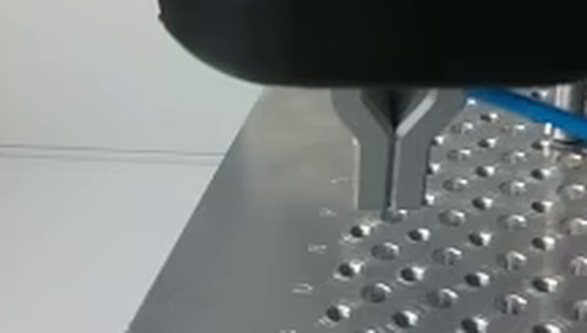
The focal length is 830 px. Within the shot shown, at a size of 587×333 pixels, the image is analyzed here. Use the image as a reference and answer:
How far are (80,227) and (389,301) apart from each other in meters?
1.254

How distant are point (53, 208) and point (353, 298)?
4.327 ft

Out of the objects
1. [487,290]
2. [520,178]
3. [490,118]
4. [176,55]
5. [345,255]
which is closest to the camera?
[487,290]

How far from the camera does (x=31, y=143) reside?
1.639 meters

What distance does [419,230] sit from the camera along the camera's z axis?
0.278 m

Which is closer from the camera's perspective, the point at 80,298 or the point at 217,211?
the point at 217,211

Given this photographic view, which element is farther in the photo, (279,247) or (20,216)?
(20,216)

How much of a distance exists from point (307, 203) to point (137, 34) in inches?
47.10

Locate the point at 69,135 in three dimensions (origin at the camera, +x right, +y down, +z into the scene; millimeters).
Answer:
(-426, -60, 1603)

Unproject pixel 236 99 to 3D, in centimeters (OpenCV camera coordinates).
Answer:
(-10.1, -11.8, 146.5)

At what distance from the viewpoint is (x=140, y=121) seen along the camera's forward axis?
5.060ft

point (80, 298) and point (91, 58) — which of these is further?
point (91, 58)

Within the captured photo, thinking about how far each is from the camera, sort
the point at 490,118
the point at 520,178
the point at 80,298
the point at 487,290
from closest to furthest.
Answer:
the point at 487,290, the point at 520,178, the point at 490,118, the point at 80,298

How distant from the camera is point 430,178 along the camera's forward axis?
0.303 meters

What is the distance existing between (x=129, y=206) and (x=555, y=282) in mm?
1281

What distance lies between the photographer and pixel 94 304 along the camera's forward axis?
126.7 cm

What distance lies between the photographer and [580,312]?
0.242m

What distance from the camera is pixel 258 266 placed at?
0.889 ft

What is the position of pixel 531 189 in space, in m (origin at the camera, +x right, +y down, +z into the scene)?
(0.084, 0.008, 0.290)

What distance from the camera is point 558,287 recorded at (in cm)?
24.8

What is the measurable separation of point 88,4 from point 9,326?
547mm

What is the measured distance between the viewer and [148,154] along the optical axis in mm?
1583

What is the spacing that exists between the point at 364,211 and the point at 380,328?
0.058 m
